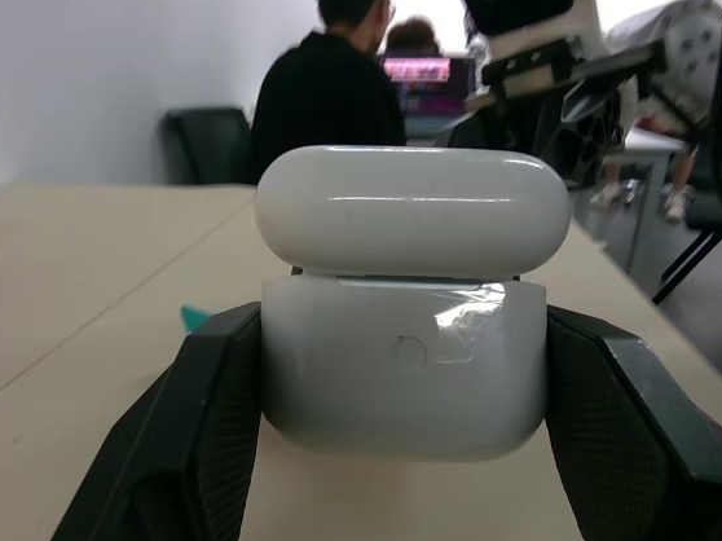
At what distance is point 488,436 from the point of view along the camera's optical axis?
0.260ft

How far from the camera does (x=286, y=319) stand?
0.086 meters

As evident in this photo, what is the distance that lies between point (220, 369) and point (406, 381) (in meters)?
0.029

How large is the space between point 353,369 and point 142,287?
0.403 metres

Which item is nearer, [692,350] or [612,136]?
[612,136]

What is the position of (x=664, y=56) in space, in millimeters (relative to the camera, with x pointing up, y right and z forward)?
(77, 109, 183)

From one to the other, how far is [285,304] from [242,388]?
16 mm

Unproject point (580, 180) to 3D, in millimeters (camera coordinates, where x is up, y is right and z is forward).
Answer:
(37, 89, 208)

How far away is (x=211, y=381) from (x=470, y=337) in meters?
0.040

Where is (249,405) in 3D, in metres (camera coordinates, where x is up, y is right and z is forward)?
(-0.022, -0.018, 0.081)

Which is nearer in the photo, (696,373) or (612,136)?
(612,136)

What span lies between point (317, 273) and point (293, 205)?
0.013 meters

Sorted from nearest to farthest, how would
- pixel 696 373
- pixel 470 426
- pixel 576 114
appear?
pixel 470 426 < pixel 576 114 < pixel 696 373

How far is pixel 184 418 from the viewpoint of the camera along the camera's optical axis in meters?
0.062

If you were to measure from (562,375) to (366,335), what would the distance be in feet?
0.110

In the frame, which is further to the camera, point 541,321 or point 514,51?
point 514,51

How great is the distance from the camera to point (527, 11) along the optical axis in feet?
0.692

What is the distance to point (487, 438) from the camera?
7.9cm

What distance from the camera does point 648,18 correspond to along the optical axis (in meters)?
0.270

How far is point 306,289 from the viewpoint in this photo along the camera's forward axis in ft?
0.280

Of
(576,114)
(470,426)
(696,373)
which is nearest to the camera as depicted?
(470,426)

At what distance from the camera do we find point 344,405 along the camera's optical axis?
81 mm

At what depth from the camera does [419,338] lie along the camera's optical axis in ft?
0.266
